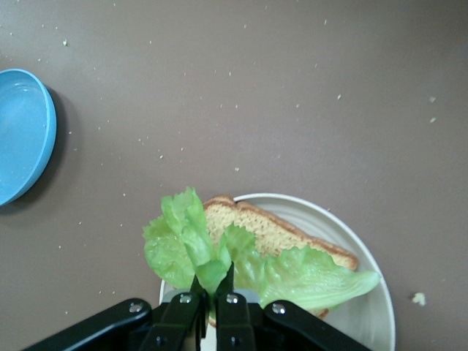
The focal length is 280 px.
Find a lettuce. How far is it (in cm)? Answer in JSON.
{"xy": [304, 277], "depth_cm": 15.5}
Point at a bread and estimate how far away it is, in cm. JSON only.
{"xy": [276, 235], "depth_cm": 23.4}
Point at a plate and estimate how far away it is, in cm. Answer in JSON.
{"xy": [28, 122], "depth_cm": 39.5}
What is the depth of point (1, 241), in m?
0.38
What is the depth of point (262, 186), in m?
0.28
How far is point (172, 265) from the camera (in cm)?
14.5
